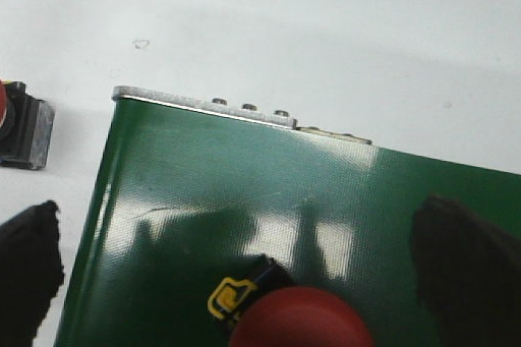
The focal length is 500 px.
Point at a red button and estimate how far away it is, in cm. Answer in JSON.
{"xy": [301, 343], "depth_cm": 14.4}
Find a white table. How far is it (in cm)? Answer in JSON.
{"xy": [320, 12], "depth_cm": 29.9}
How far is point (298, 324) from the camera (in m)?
0.14
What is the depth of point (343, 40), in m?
0.30
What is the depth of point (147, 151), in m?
0.21
